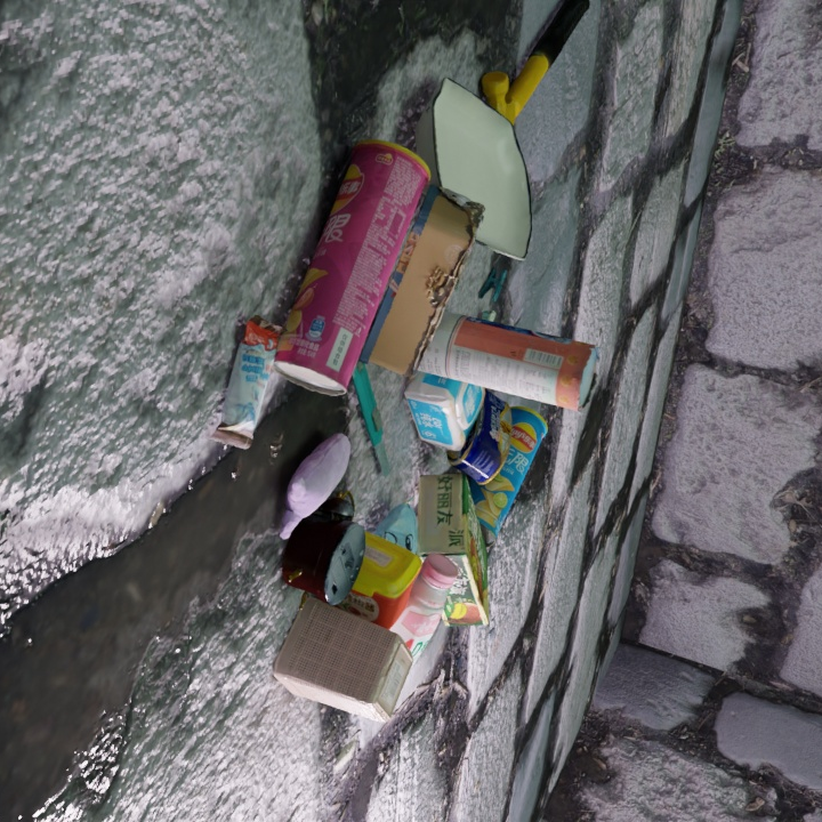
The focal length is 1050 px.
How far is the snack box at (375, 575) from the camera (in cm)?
111.3
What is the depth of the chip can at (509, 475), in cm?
151.1
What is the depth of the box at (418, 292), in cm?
98.4
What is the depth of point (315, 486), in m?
0.961
